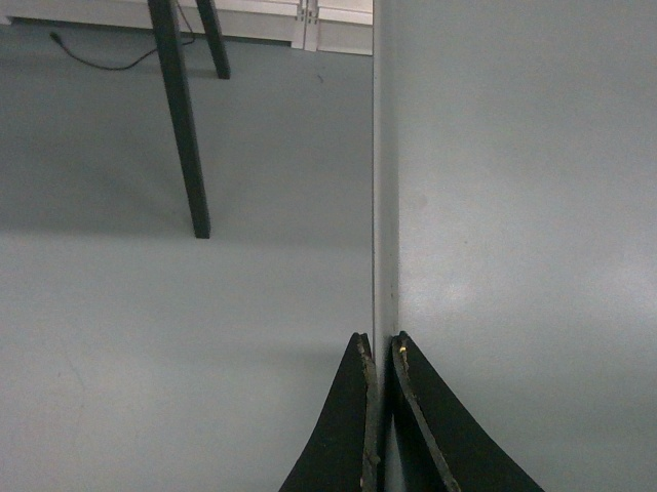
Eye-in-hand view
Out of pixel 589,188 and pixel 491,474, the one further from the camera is pixel 589,188.
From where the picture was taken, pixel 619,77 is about 14.0 cm away.
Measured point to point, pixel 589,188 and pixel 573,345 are 4.8 cm apart.
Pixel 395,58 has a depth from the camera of 12.9 cm.
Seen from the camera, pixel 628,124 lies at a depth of 13.0 cm.
